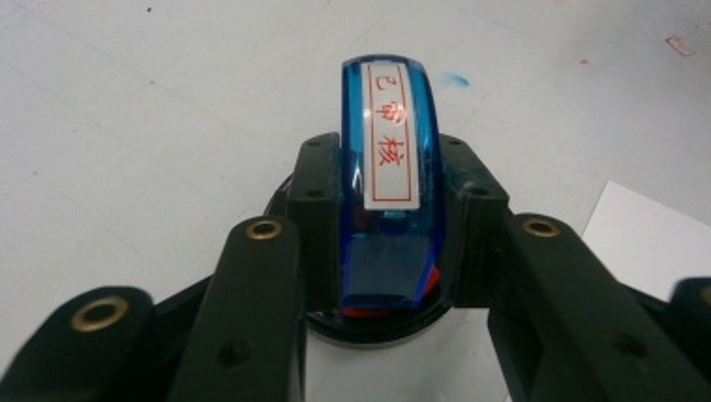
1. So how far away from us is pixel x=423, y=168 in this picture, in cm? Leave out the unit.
9.4
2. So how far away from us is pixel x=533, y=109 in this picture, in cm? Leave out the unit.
17.0
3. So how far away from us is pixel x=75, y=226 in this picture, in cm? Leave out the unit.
14.9
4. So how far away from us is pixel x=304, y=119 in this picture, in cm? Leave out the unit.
17.1
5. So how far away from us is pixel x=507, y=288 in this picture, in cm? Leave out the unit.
7.8
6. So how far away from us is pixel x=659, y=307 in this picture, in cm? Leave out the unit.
6.7
